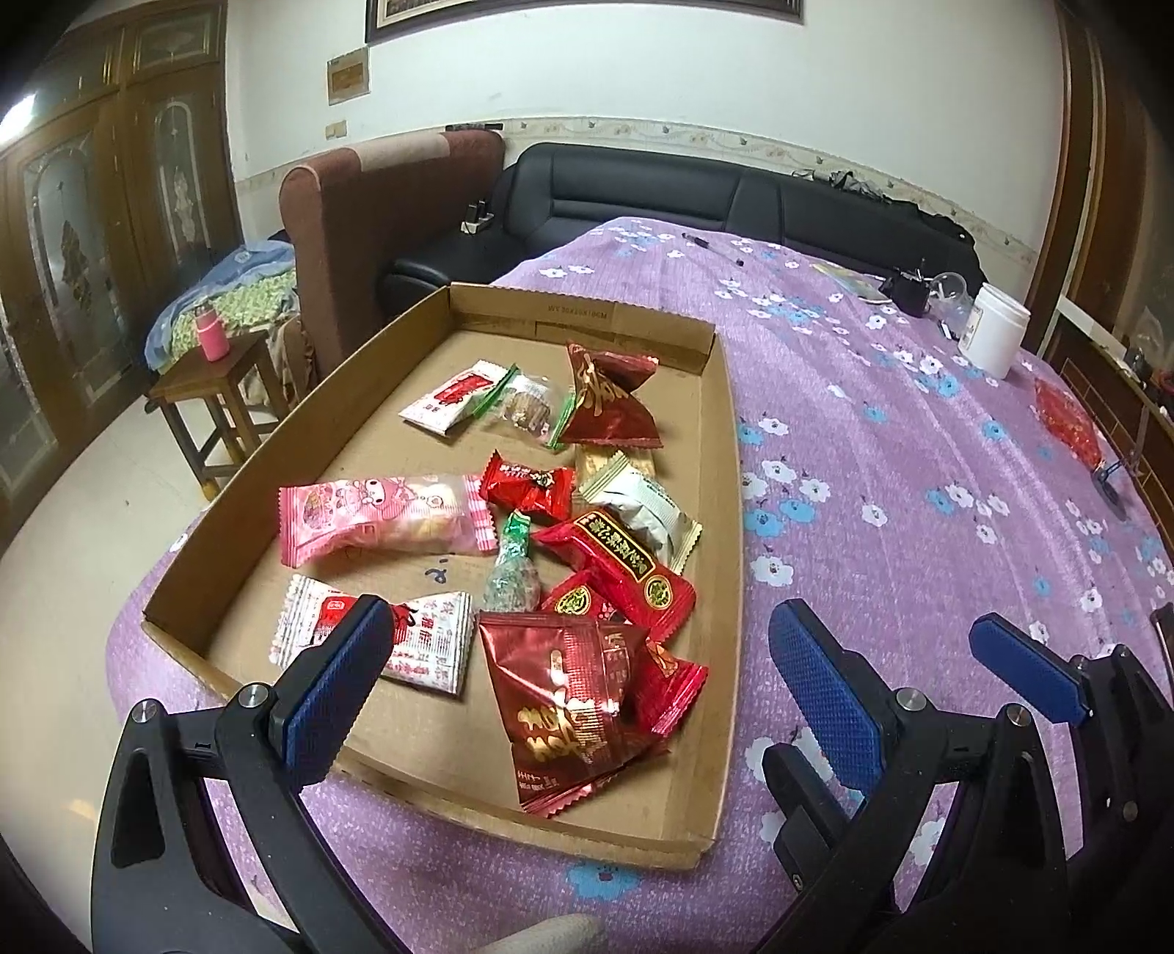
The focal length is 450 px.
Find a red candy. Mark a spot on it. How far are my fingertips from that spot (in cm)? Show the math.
Where the fingertips would meet: at (580, 598), depth: about 13.1 cm
Red candy: at (650, 594), depth: about 17.0 cm
Forward = object depth - fingertip depth = 17.0 - 13.1 = 3.9 cm
Right of the fingertips: about 2.7 cm
Down from the fingertips: about 0.9 cm
Straight-line distance = sqrt(forward^2 + right^2 + down^2) = sqrt(3.9^2 + 2.7^2 + 0.9^2) = 4.8 cm
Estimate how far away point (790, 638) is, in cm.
9.5
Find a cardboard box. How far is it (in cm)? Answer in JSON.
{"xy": [438, 753], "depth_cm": 12.5}
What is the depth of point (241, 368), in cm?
96.0
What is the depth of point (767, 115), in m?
1.153
